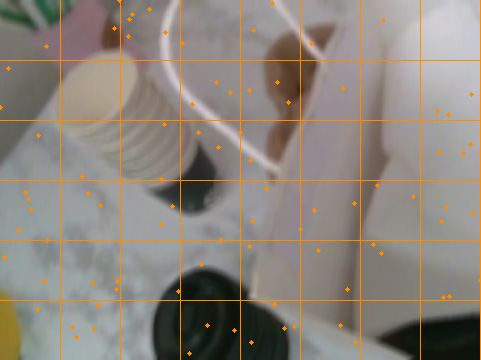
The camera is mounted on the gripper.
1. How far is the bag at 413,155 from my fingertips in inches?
about 10.6 inches
